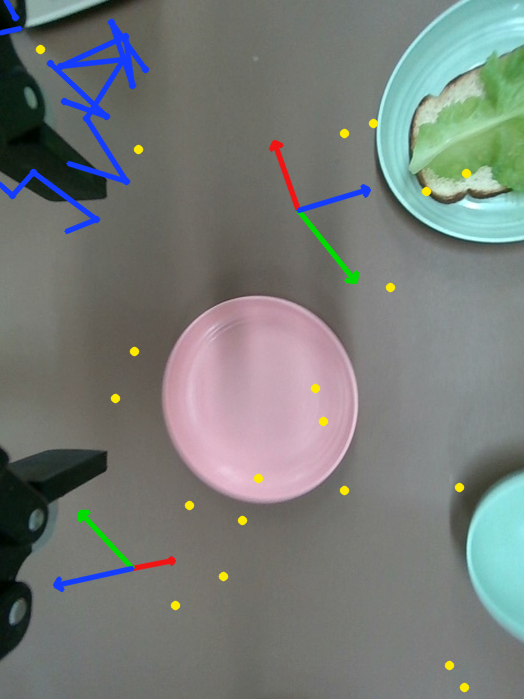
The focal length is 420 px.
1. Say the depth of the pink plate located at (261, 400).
Approximately 428 mm
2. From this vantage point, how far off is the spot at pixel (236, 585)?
Approximately 449 mm
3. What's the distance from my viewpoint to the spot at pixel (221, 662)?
Approximately 458 mm
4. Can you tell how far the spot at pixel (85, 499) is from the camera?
Approximately 509 mm
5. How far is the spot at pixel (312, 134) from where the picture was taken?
Approximately 405 mm
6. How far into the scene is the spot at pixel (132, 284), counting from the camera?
Approximately 477 mm
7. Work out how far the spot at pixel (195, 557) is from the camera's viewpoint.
Approximately 464 mm
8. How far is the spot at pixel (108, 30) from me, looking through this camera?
Approximately 475 mm
